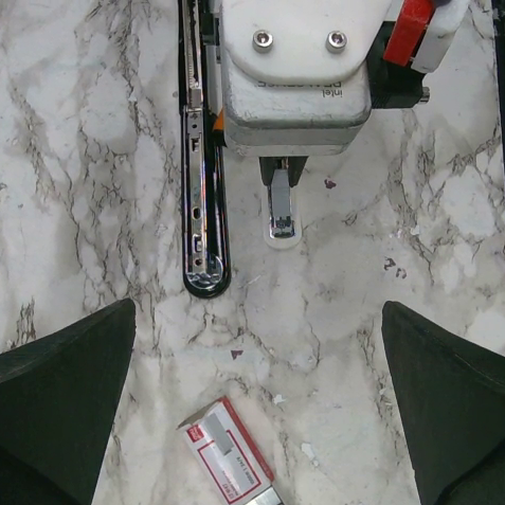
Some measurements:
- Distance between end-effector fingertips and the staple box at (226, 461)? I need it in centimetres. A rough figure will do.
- I estimate 18 centimeters.
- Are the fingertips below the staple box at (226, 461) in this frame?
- No.
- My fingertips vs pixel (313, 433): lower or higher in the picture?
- The fingertips are higher in the picture.
